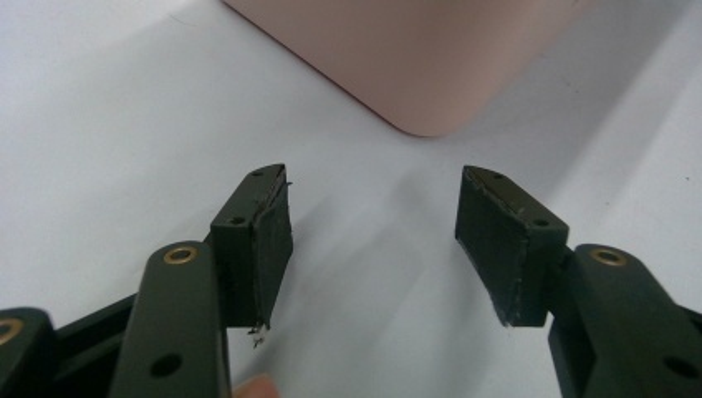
the spot at pixel <350, 208> distance from viewpoint ... 12.7 cm
distance camera to the spot at pixel <418, 340> ... 10.7 cm
the spot at pixel <76, 135> camera depth ... 13.2 cm
nearer the camera, the spot at pixel <674, 108> or the spot at pixel <467, 42> ... the spot at pixel <467, 42>
farther from lens, the spot at pixel <378, 196> or the spot at pixel <148, 33> ... the spot at pixel <148, 33>
